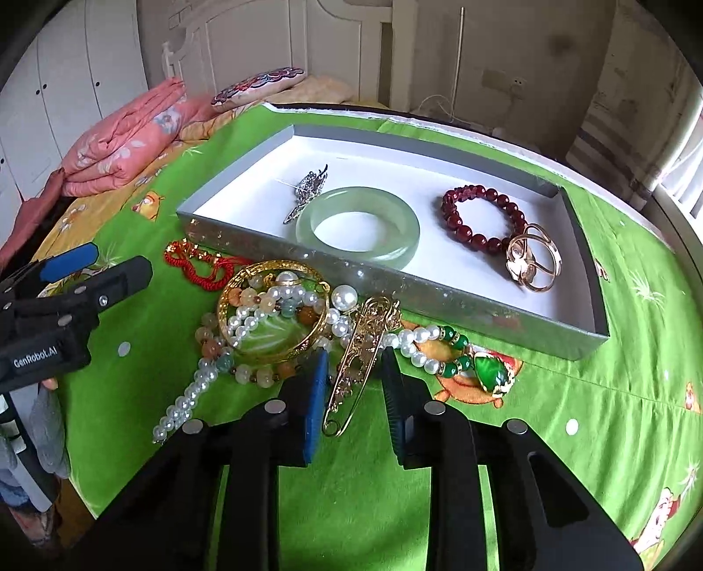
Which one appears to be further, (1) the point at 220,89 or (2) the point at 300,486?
(1) the point at 220,89

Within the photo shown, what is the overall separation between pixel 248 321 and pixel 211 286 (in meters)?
0.04

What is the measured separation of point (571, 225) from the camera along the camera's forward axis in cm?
16.7

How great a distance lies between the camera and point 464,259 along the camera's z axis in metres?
0.17

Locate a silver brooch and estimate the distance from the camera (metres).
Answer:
(307, 189), 0.211 metres

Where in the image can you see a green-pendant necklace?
(487,369)

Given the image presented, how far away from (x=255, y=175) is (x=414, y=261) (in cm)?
16.8

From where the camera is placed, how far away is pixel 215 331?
134 millimetres

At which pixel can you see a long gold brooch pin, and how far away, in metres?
(360, 347), 0.127 metres

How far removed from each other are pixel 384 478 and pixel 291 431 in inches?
2.30

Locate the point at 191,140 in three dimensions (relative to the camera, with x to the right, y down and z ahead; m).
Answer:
(-0.613, -0.565, 0.771)

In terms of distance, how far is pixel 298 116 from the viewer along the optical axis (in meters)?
0.36

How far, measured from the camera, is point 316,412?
7.8 centimetres

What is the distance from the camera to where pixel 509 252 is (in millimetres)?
154

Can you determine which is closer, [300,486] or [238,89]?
[300,486]

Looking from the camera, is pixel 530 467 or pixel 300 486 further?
pixel 300 486

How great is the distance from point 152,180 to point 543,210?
0.44 meters

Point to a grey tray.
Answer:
(432, 301)

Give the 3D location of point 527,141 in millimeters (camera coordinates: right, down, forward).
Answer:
(649, -560, 751)

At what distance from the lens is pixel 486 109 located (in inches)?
29.47

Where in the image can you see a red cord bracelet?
(193, 263)

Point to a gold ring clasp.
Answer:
(532,258)

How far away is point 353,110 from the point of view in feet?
1.23
